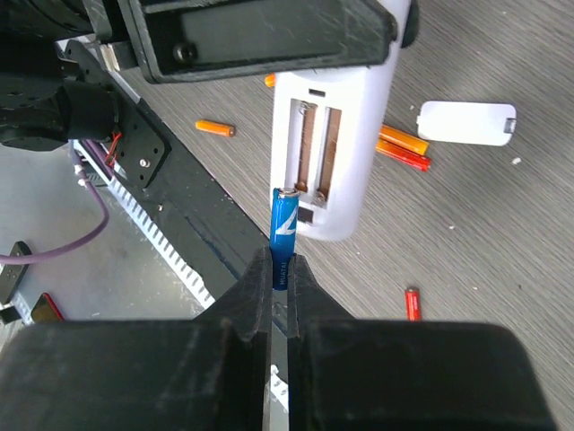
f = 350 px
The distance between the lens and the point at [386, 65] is 11.8 cm.
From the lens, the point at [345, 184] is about 14.5 cm away.
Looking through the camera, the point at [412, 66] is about 25.5 cm away.
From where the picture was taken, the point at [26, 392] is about 2.9 cm away.
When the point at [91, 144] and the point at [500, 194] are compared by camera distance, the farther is the point at [91, 144].
